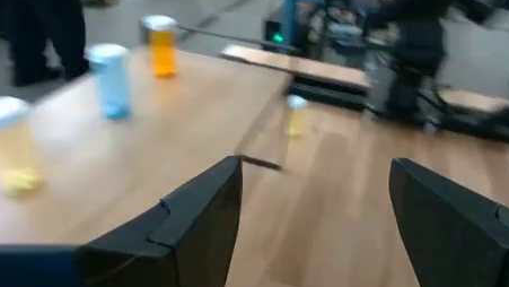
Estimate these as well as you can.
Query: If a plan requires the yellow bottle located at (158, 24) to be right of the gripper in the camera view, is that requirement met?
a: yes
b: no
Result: b
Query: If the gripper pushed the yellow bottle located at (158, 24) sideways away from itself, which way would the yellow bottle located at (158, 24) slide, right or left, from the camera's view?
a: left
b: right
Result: a
